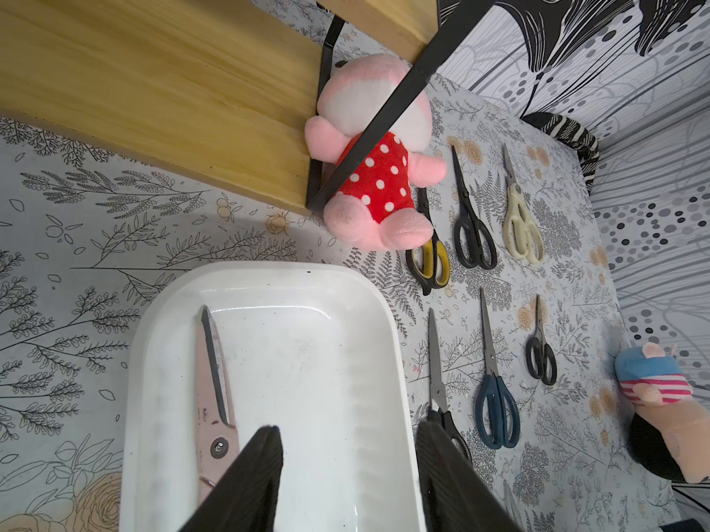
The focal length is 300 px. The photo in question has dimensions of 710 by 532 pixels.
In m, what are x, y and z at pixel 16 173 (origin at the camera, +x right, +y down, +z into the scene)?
(-0.219, -0.056, 0.186)

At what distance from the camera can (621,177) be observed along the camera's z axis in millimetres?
676

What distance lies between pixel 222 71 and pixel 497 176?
0.413 m

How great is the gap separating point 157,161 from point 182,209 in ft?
0.123

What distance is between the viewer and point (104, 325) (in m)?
0.190

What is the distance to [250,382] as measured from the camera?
0.729 feet

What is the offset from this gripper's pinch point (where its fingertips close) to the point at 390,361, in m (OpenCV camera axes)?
(0.029, 0.016, 0.130)

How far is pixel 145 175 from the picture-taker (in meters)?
0.225

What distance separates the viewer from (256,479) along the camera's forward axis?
0.070 metres

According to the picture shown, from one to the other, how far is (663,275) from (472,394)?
1.790ft

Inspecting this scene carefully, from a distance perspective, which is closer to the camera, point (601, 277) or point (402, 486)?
point (402, 486)

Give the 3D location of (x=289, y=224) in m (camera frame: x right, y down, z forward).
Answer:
(-0.061, -0.036, 0.278)

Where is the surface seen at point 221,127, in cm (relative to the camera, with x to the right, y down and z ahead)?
(-11.6, -11.2, 25.5)

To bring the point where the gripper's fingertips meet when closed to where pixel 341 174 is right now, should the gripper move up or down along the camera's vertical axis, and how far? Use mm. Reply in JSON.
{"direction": "up", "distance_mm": 114}

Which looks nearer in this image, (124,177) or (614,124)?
(124,177)

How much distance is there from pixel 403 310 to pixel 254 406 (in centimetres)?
17.0

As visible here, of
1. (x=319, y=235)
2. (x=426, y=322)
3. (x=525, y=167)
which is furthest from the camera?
(x=525, y=167)

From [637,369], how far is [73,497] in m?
0.672

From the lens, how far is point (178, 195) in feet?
0.768

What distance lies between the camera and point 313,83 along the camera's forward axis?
12.59 inches

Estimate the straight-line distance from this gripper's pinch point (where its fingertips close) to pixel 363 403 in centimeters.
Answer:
16.3

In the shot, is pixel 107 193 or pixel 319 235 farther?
pixel 319 235

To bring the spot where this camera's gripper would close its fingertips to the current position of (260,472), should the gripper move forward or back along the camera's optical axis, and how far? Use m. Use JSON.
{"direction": "back", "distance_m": 0.021}

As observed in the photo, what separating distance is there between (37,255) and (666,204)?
925 mm

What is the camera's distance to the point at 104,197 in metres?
0.208

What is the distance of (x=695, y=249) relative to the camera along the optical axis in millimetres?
571

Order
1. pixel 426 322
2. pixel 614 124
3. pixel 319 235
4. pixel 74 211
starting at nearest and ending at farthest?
pixel 74 211 < pixel 319 235 < pixel 426 322 < pixel 614 124
